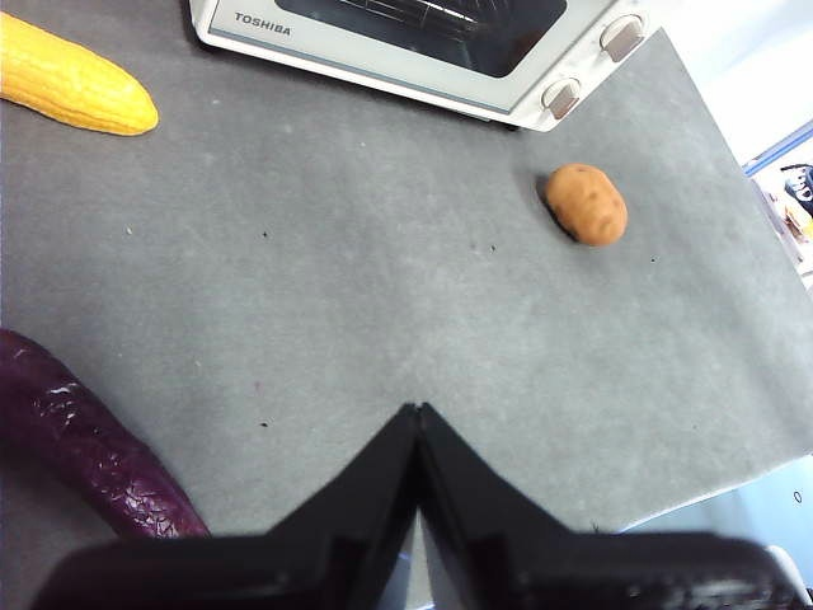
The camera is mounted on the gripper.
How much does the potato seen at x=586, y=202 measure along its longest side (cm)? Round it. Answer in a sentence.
From one end to the other, the potato seen at x=586, y=202 is roughly 9 cm.
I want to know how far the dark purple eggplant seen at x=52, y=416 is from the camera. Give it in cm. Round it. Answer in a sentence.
In this image, the depth of the dark purple eggplant seen at x=52, y=416 is roughly 25 cm.
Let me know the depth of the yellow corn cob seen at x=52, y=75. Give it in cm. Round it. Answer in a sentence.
Looking through the camera, the yellow corn cob seen at x=52, y=75 is about 33 cm away.
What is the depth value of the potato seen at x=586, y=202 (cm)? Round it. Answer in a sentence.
Looking through the camera, the potato seen at x=586, y=202 is about 56 cm away.
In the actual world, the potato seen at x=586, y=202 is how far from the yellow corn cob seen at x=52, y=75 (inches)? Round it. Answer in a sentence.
The actual distance between the potato seen at x=586, y=202 and the yellow corn cob seen at x=52, y=75 is close to 17 in.
